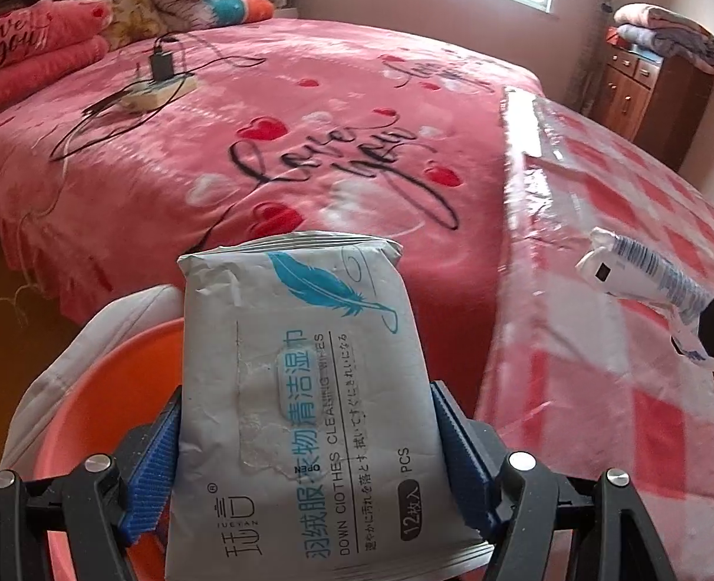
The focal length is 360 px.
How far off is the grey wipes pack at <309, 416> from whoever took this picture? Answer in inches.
3.7
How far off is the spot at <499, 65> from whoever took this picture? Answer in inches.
47.1
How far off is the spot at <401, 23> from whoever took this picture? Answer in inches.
84.8
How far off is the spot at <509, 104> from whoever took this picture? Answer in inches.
15.4
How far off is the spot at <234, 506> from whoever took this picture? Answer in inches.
3.1
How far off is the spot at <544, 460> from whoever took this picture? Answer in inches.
4.6
